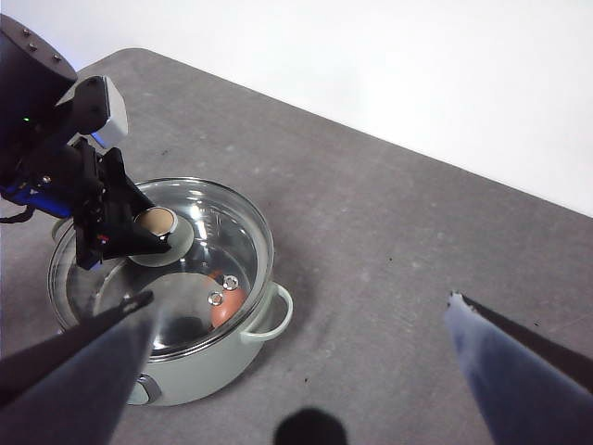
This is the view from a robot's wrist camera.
1. Left/right offset of the pot at (185, 371) with respect to the end effector? Roughly is fine. Write numbers in words.
Left twelve centimetres.
2. how far forward must the claw go to be level with the pot at (185, 371)
Roughly is fine. Write numbers in words.
Twenty-two centimetres.
3. For pointing straight at the pot at (185, 371), is the needed shift up or down in the camera frame?
Down.
